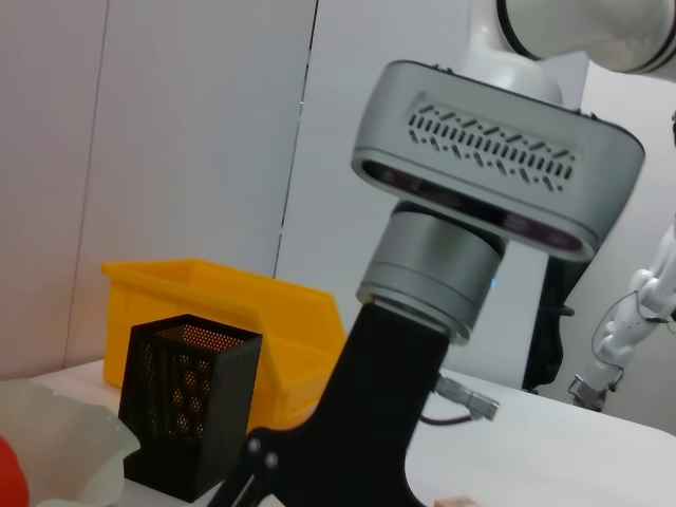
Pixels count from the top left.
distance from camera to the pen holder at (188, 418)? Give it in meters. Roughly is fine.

Maybe 0.45 m.

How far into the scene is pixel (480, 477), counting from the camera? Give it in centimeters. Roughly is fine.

I'd say 57 cm.

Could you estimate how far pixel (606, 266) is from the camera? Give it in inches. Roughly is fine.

Close to 101 in.

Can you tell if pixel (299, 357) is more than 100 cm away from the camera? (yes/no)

no

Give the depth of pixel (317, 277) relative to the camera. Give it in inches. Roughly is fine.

Roughly 40 in from the viewpoint.

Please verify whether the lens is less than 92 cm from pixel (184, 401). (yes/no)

yes

